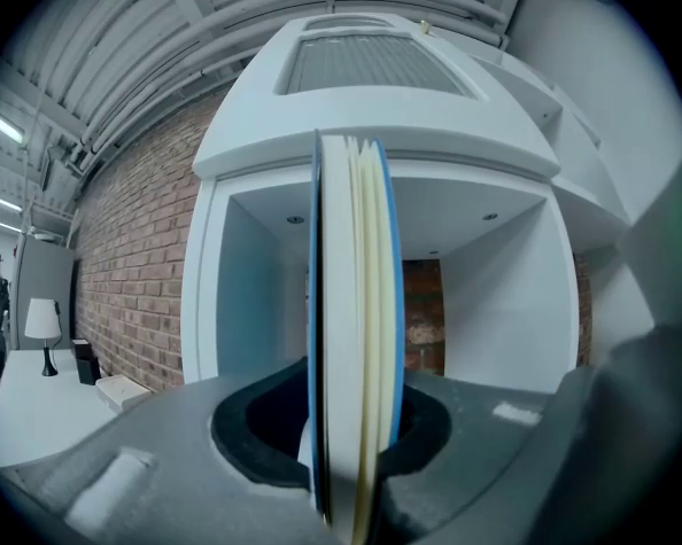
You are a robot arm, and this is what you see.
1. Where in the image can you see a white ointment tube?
not in the image
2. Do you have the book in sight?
yes
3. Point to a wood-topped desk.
wood-topped desk not found
